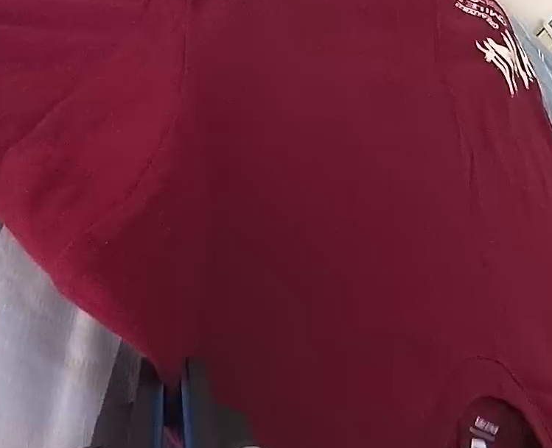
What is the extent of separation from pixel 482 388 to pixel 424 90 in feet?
0.785

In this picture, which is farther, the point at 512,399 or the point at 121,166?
the point at 512,399

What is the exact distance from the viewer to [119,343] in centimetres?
15.5

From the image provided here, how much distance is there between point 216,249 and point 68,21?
0.144 metres

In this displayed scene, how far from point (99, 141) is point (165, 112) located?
1.50 inches

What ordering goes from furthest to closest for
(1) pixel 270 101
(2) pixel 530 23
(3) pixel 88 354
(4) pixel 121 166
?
(2) pixel 530 23 > (1) pixel 270 101 > (4) pixel 121 166 > (3) pixel 88 354

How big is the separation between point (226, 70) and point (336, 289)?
0.424 feet

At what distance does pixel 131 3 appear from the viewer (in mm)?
232

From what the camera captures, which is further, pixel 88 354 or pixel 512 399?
pixel 512 399

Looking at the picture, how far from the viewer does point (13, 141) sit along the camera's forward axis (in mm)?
157

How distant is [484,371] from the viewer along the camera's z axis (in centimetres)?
24.2

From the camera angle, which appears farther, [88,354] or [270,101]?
[270,101]

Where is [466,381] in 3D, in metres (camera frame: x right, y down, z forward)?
(0.111, 0.084, 0.230)

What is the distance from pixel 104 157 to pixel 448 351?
0.200 m

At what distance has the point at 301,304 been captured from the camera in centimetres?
19.8

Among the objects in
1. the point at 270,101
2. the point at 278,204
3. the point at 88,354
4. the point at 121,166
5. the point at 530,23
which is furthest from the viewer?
the point at 530,23

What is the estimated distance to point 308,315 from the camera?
0.197 meters

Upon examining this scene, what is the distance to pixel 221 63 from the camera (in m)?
0.240

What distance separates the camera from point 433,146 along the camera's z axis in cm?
32.4

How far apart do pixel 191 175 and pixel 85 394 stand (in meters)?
0.099

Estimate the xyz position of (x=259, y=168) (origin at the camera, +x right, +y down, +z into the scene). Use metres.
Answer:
(-0.007, -0.027, 0.221)

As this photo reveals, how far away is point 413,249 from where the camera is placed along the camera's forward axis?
0.255 meters

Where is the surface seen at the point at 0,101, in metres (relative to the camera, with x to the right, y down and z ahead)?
(-0.115, -0.056, 0.165)
